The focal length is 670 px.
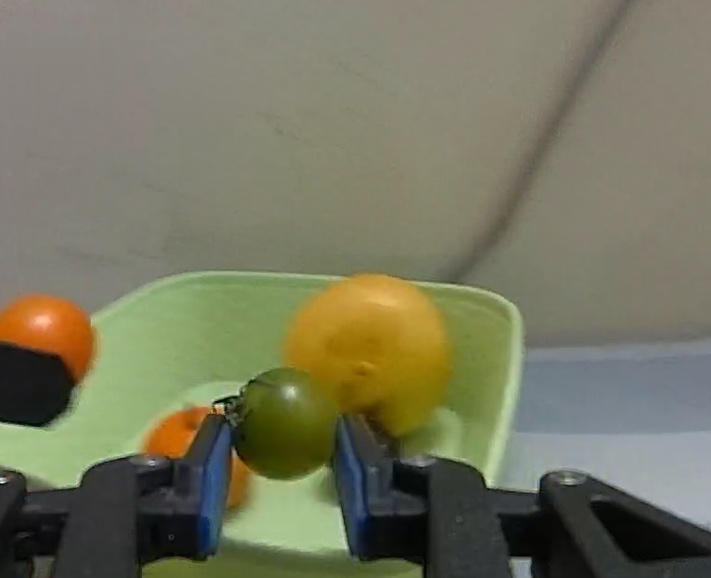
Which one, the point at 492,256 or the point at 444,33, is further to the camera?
the point at 492,256

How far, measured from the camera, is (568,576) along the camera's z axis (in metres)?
0.076

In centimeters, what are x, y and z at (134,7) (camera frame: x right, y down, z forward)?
(-9.9, -12.9, 27.8)

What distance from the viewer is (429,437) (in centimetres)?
24.5

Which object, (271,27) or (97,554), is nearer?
(97,554)

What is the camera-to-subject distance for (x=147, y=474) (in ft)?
0.318

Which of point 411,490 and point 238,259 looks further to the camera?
point 238,259

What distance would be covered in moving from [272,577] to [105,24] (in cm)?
25.3

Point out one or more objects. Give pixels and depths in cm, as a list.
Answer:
- green tomato [285, 424]: 13.4 cm

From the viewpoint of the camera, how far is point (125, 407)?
0.873 ft

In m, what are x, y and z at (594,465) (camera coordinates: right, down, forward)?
(0.092, 0.067, 0.241)

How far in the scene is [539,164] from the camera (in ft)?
0.944

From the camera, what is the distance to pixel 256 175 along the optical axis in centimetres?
30.9

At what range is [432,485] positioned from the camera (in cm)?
9.6

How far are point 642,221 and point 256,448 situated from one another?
0.228 m

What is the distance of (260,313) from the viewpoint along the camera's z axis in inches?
11.64

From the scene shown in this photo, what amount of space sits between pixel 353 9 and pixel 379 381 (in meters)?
0.155
